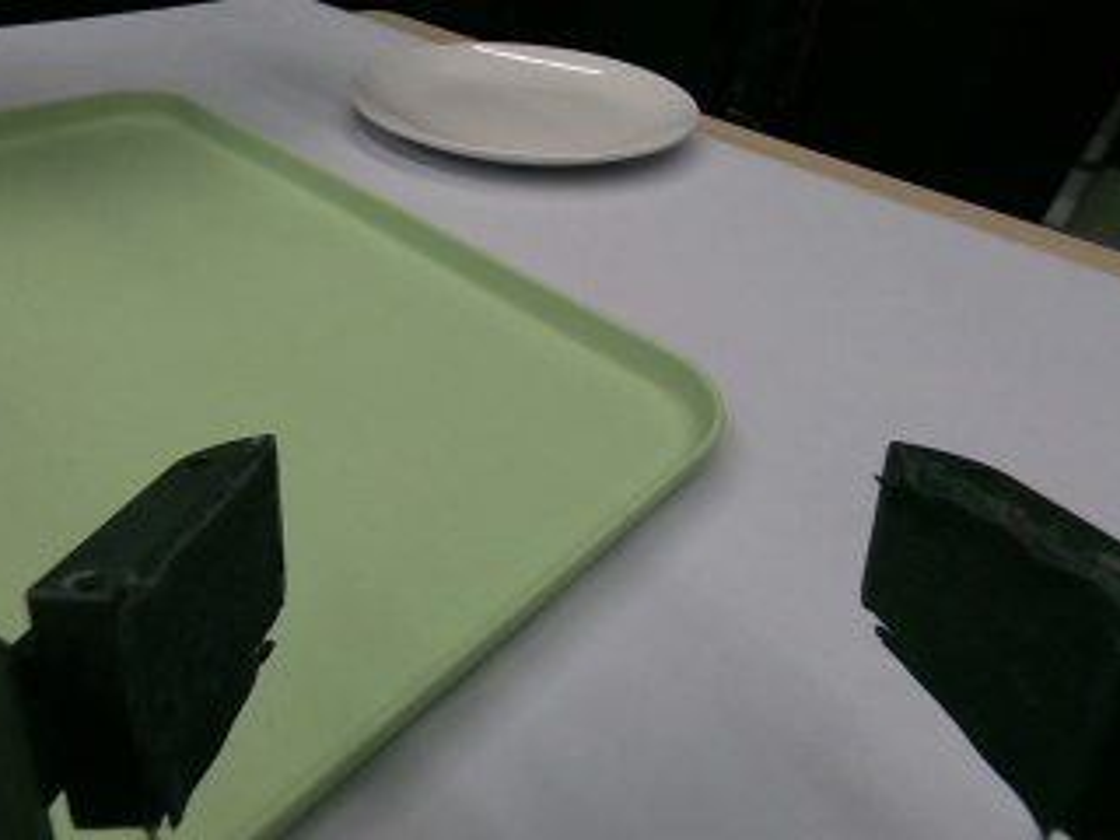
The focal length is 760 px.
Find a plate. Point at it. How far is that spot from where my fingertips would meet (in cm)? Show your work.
Where the fingertips would meet: pixel (559, 463), depth ≈ 11.2 cm
Plate: pixel (523, 103), depth ≈ 47.0 cm
Forward = object depth − fingertip depth = 47.0 − 11.2 = 35.8 cm
Right of the fingertips ≈ 0.6 cm
Down from the fingertips ≈ -20.2 cm
Total distance = √(forward² + right² + down²) = √(35.8² + 0.6² + (-20.2)²) = 41.1 cm
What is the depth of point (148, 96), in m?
0.41
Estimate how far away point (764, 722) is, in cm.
17.4
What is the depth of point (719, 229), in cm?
36.1
